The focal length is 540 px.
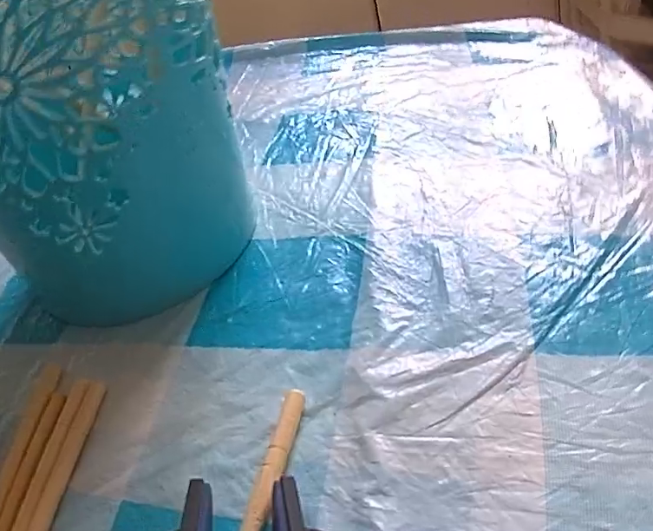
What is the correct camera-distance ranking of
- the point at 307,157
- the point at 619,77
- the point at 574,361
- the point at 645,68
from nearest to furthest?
the point at 574,361 → the point at 307,157 → the point at 619,77 → the point at 645,68

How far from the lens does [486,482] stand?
118mm

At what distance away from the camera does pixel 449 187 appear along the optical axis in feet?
0.704

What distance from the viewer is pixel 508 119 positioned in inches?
9.90

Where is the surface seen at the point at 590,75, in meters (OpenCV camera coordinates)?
(0.160, -0.119, 0.280)

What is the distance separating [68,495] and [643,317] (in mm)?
184

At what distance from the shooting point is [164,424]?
14.7 cm

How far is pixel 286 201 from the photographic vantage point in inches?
8.89

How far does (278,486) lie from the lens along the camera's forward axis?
112mm

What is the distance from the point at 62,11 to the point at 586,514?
17.6 cm

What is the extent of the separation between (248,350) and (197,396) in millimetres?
22

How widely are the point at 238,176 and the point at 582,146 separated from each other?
15.7 cm

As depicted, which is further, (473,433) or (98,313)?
(98,313)

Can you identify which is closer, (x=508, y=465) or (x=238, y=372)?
(x=508, y=465)

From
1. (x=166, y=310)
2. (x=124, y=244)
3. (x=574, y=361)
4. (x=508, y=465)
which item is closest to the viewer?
(x=508, y=465)

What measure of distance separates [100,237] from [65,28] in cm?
6.8

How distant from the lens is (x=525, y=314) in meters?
0.158

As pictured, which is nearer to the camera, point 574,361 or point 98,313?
point 574,361

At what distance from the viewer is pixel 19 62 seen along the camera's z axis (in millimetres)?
113

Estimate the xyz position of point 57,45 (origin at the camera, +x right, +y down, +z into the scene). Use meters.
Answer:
(-0.065, -0.060, 0.116)

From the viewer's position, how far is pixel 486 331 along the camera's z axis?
155mm

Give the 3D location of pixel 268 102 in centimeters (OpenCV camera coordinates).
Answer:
(-3.2, -9.8, 30.9)
